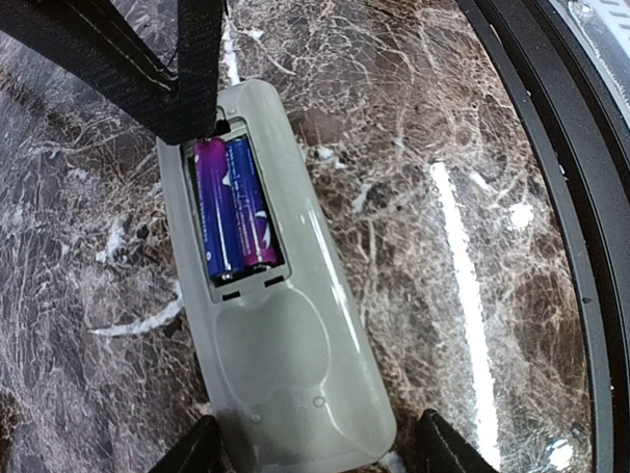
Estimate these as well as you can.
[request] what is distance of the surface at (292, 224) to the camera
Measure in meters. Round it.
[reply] Around 0.10 m.
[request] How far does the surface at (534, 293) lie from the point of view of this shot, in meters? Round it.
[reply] I'd estimate 0.10 m.
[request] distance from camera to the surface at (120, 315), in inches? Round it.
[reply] The surface at (120, 315) sits about 5 in away.
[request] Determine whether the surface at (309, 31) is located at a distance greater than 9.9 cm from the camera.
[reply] yes
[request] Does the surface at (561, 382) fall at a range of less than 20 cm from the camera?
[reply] yes
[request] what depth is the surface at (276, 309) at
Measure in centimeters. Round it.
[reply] Estimated at 9 cm.
